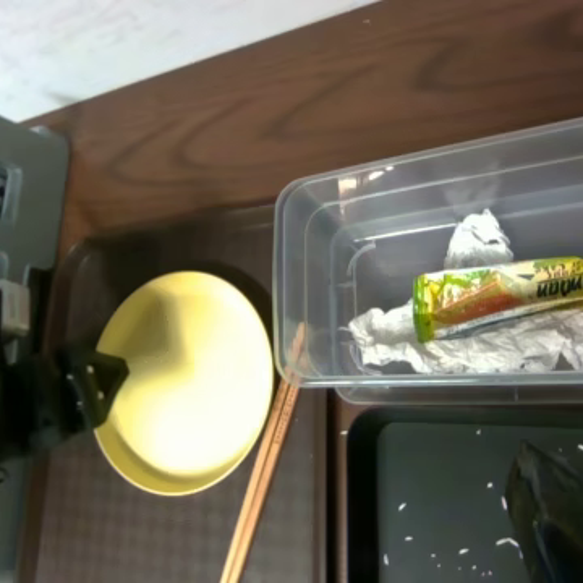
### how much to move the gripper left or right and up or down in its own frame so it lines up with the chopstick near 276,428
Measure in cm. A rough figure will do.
right: 2 and down: 20

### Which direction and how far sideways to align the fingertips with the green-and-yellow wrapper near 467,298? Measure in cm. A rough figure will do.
right: 14

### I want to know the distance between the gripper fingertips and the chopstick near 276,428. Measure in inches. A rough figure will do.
13

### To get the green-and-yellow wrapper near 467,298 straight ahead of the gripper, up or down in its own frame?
down

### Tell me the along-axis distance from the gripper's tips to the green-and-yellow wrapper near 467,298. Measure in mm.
229

